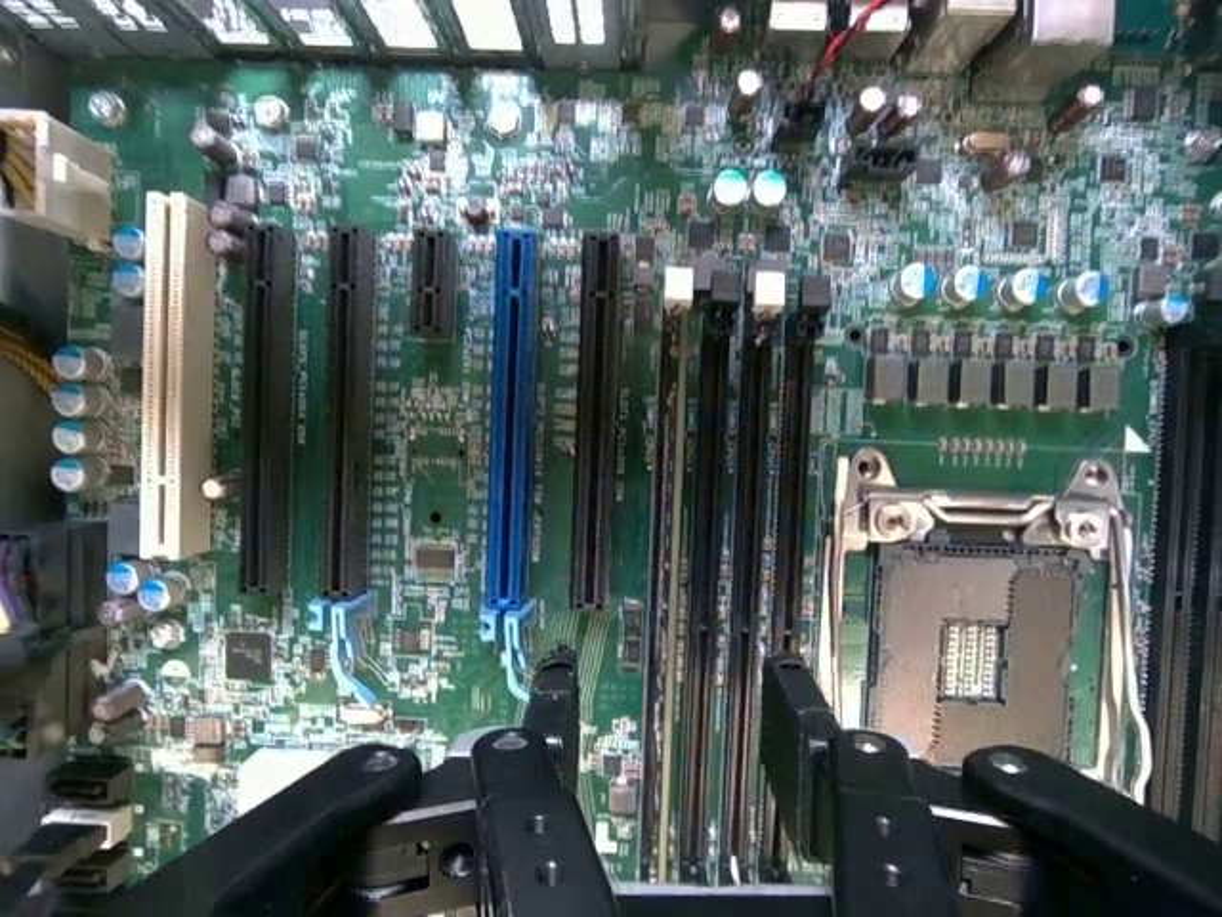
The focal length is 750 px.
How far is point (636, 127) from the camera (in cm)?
18.5
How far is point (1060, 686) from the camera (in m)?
0.18
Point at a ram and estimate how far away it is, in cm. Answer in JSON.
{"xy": [669, 535], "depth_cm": 18.6}
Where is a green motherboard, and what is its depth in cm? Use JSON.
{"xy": [440, 478], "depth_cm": 18.9}
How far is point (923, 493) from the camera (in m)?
0.18
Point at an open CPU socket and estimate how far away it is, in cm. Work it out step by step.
Position in the image: (984, 631)
Endpoints: (822, 614), (1131, 629)
Size in pixels = sqrt((1131 - 822)^2 + (629 - 614)^2) = 309 px
Actual size: about 7.5 cm
Depth = focal length * actual size / size in pixels = 750 * 7.5 / 309 = 18.2 cm
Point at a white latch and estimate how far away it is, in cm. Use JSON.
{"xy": [678, 287], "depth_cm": 16.8}
